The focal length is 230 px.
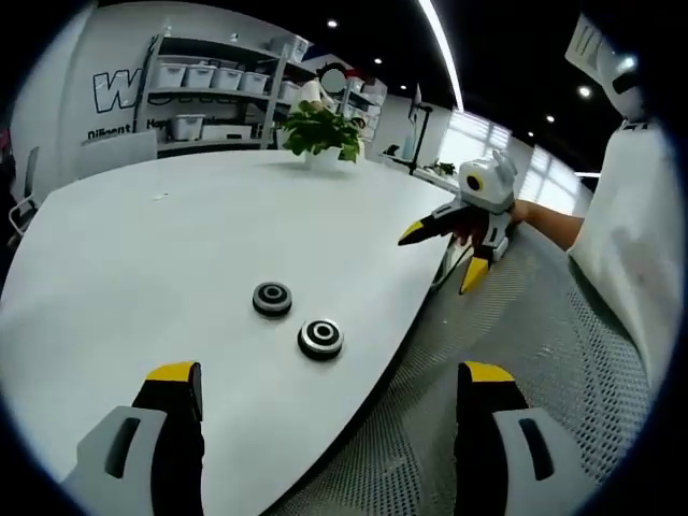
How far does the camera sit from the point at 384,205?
0.706 m

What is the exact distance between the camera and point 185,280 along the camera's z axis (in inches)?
9.36

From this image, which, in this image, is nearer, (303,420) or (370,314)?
(303,420)

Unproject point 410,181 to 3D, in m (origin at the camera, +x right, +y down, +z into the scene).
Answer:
(0.496, -0.564, 1.468)

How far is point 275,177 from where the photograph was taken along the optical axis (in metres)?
0.709

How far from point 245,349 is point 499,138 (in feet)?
20.747

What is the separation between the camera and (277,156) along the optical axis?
1.095 m

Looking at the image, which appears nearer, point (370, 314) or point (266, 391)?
point (266, 391)

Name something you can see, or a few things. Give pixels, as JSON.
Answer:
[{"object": "ceiling strip light", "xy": [446, 55]}]

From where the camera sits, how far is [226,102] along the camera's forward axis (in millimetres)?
2007

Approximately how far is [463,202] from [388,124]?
19.551 ft

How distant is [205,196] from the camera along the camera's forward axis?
0.462 m

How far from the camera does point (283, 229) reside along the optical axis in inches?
16.08

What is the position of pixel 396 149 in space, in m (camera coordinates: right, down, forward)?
(0.575, -1.129, 2.053)

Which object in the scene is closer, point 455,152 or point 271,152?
point 271,152

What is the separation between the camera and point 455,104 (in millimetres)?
4127

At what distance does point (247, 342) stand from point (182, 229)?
0.856 ft

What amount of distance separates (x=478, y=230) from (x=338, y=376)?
28.5 centimetres
